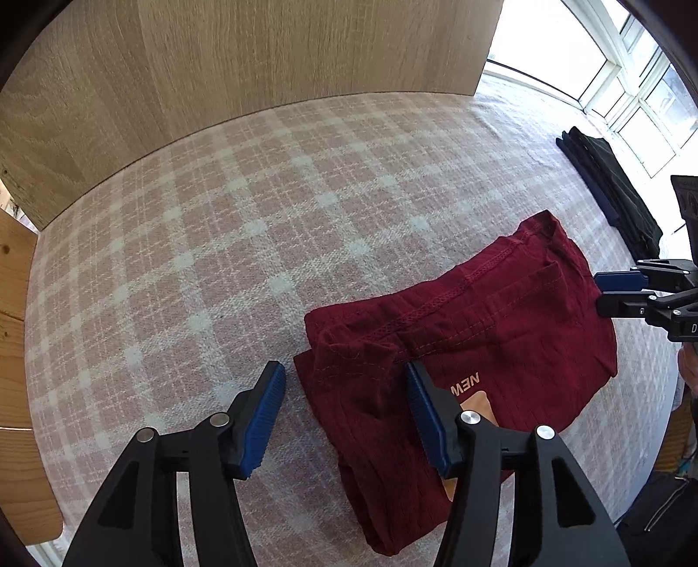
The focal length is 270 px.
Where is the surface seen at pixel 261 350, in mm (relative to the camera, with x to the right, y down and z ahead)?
(-40, 26, 123)

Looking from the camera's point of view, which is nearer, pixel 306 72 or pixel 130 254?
pixel 130 254

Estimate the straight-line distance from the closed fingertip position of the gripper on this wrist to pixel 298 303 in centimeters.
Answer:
3.9

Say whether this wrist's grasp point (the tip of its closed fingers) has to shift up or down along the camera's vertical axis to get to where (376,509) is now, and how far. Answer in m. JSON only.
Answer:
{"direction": "down", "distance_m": 0.063}

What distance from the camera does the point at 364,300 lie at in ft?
0.44

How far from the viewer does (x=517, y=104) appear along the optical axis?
0.967ft

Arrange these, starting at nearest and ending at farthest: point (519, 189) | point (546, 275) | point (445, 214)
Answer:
point (546, 275) < point (445, 214) < point (519, 189)

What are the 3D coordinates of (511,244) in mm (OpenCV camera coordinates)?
(112, -35, 153)

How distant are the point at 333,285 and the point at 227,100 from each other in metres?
0.18

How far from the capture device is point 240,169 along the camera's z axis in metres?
0.16

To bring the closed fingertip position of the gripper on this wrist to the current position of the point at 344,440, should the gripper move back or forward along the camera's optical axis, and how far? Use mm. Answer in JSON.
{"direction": "back", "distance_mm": 24}

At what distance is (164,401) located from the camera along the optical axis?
10.5cm

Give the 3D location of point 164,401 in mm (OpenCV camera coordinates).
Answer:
(-91, 53, 106)

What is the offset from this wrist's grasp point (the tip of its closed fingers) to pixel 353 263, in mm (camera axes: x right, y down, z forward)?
(5, -53, 14)

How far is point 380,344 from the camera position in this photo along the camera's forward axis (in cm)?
11.8

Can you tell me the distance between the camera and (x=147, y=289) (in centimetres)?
12.3

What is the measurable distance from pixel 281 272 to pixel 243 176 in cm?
7.7

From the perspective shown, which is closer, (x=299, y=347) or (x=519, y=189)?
(x=299, y=347)

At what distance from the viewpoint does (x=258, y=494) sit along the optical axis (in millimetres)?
98

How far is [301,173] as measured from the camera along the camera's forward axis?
6.38 inches

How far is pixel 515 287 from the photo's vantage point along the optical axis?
138 millimetres

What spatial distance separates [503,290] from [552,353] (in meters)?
0.06

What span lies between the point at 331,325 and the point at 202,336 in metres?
0.07

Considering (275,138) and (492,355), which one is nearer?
(492,355)

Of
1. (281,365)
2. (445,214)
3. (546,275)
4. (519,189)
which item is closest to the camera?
(281,365)

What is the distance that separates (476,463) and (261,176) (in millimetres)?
184
